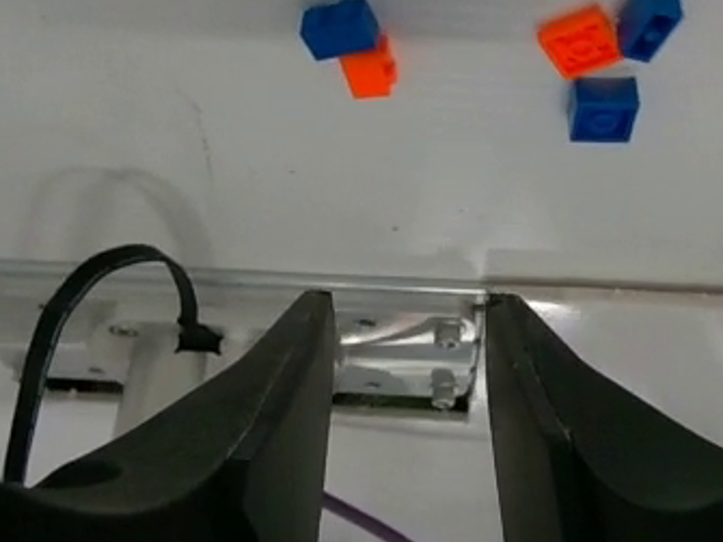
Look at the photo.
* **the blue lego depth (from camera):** 21.1 cm.
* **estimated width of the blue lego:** 1.7 cm.
